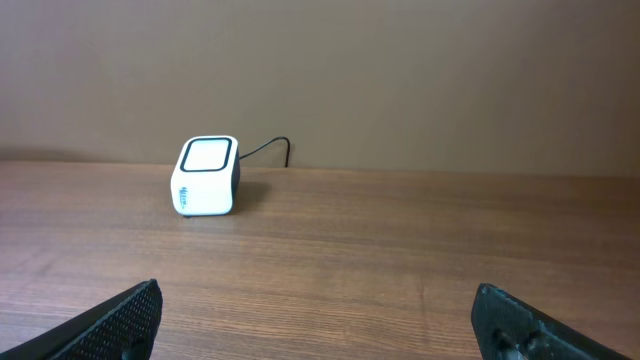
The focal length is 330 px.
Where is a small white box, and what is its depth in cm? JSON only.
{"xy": [205, 178], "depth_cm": 47.1}
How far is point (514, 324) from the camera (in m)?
0.075
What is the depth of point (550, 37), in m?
0.496
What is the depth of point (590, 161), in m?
0.573
